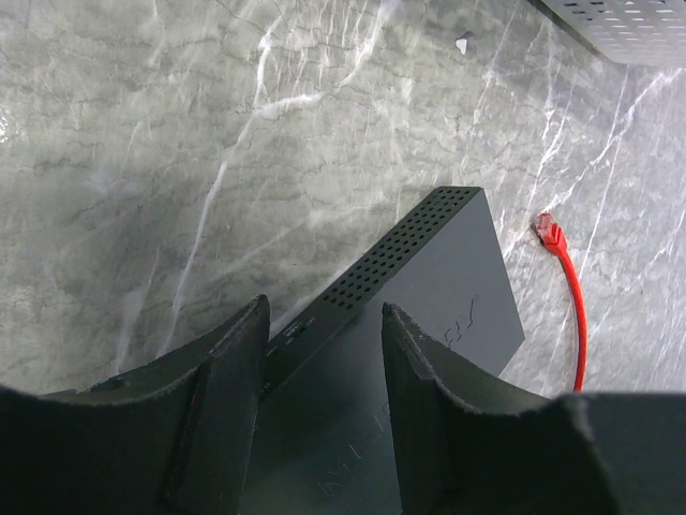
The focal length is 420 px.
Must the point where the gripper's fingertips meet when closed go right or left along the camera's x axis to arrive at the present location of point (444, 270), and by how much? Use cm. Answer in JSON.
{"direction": "right", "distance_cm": 5.2}

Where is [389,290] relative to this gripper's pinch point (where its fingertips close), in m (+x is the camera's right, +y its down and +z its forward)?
(0.025, -0.006, 0.018)

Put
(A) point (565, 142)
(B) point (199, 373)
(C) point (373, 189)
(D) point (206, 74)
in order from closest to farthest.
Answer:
(B) point (199, 373) < (D) point (206, 74) < (C) point (373, 189) < (A) point (565, 142)

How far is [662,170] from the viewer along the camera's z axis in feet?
1.38

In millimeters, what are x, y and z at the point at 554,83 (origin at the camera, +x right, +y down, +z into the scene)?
(137, -113, 266)

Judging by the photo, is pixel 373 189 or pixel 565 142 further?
pixel 565 142

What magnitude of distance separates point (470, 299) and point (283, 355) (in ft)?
0.32

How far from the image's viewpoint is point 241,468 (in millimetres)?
112

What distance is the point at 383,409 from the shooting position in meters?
0.17

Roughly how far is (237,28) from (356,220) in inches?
3.29

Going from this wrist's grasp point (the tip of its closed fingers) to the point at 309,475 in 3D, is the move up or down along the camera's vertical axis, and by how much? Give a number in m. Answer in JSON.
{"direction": "down", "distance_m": 0.061}

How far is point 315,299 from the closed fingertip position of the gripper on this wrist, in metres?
0.02

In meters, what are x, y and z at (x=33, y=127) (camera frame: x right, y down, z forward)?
(-0.080, -0.035, 0.108)

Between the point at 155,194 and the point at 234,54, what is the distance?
0.05 m

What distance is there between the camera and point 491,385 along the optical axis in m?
0.08

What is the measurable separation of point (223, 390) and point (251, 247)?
6.7cm

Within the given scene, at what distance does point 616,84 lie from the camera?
1.067 feet

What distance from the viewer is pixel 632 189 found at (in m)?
0.38

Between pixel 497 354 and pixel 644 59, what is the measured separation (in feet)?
0.72

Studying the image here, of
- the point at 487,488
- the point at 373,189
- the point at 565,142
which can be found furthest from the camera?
the point at 565,142

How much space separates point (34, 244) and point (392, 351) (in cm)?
10.2

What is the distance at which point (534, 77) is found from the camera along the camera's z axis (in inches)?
9.86

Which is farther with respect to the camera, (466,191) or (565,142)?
(565,142)

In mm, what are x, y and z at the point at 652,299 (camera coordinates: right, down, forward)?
(343, 44, 458)

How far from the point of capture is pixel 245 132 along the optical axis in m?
0.14

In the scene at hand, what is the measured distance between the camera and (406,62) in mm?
185

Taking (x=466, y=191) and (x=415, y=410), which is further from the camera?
(x=466, y=191)
